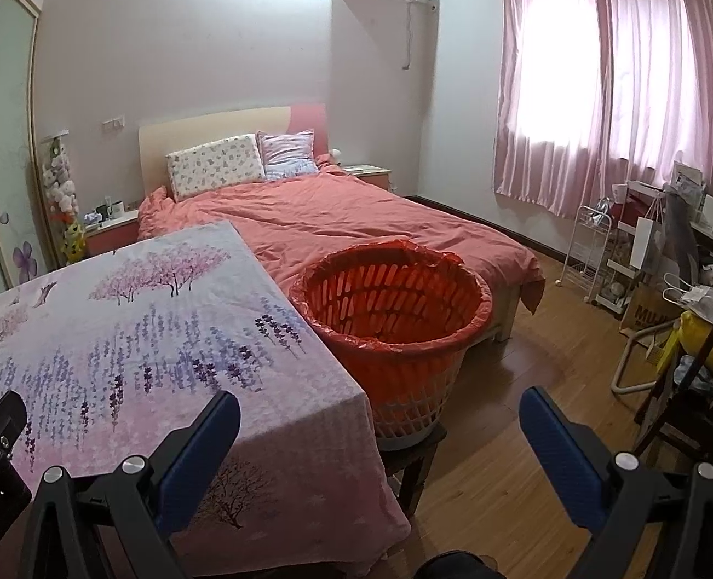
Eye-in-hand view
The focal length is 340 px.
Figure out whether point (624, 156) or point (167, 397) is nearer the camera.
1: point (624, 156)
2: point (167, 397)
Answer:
2
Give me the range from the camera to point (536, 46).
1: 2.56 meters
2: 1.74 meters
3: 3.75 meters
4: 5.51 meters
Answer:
2
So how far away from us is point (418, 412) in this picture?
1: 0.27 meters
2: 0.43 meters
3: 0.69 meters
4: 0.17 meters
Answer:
2
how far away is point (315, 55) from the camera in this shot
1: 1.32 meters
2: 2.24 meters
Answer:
2
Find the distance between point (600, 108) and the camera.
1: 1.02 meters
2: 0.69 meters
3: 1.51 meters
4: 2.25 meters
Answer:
3
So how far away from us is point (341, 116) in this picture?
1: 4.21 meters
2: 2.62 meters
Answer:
2
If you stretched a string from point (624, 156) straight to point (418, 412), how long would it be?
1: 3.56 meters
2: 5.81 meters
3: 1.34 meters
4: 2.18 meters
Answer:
4
